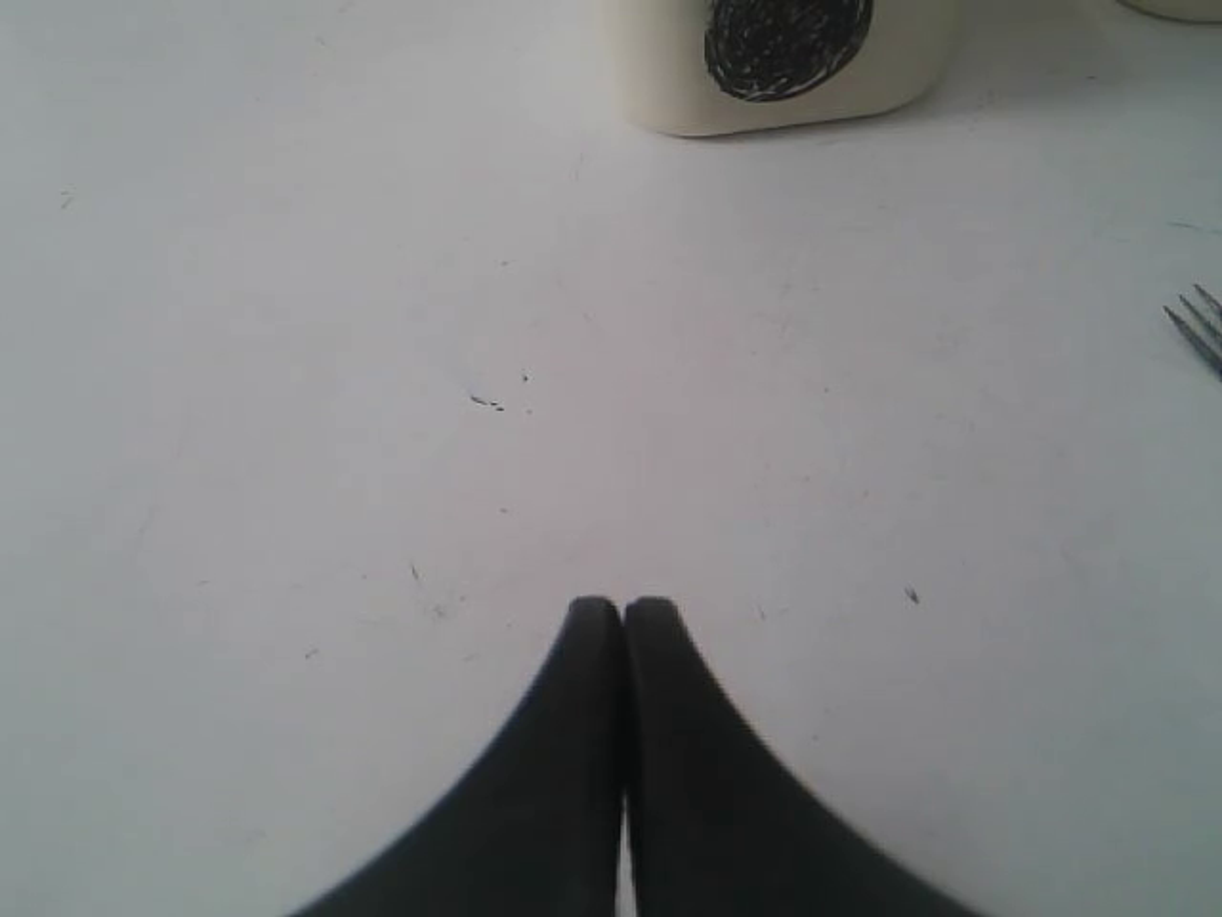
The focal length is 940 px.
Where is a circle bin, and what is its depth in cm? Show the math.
Position in the image: (783, 65)
Edge pixels: (615, 67), (942, 67)
Size in the image = 942 − 615 = 327 px
Real size ≈ 12.4 cm
Depth = focal length × real size / size in the image = 940 × 12.4 / 327 = 35.6 cm
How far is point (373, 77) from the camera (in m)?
0.438
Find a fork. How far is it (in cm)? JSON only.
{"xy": [1201, 321], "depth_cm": 31.6}
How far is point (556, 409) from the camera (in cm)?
31.4
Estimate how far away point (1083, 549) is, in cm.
26.9
